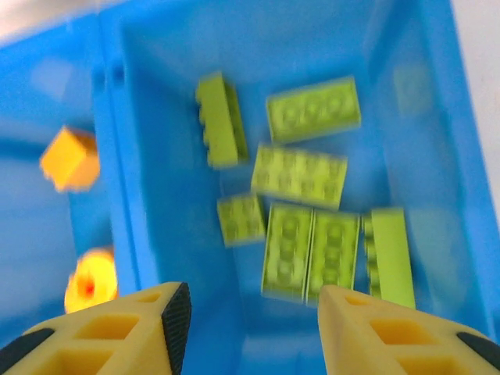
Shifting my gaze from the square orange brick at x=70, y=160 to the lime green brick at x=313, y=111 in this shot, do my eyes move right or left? Right
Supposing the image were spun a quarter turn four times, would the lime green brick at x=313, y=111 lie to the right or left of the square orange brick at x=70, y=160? Right
